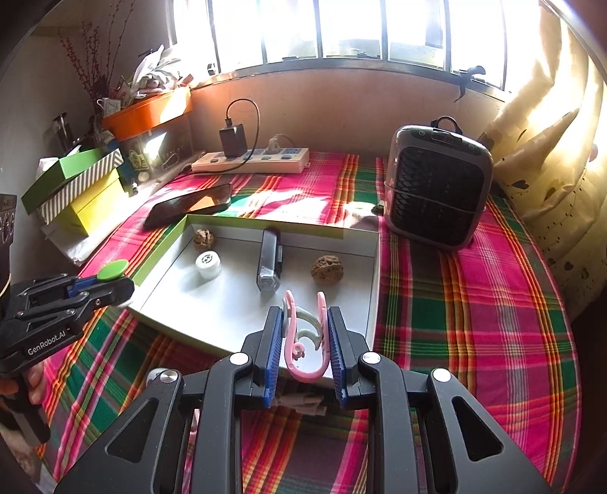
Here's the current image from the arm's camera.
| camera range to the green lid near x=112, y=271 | 143 mm |
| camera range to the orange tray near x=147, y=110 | 375 mm |
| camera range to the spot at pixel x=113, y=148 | 431 mm |
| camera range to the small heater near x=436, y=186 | 201 mm |
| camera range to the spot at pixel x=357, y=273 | 232 mm |
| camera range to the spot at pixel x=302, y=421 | 140 mm |
